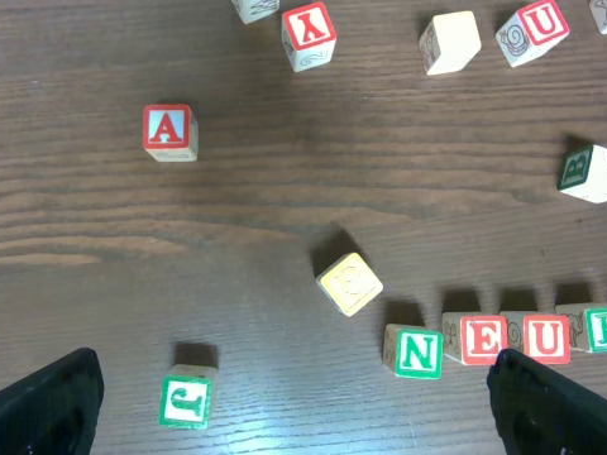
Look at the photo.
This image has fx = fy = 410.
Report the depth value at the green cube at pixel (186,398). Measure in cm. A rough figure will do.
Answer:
25
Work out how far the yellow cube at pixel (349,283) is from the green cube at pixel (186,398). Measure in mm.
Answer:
122
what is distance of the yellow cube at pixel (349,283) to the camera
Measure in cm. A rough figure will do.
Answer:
26
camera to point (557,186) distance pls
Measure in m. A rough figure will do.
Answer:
0.31
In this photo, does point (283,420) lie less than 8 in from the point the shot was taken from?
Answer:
no
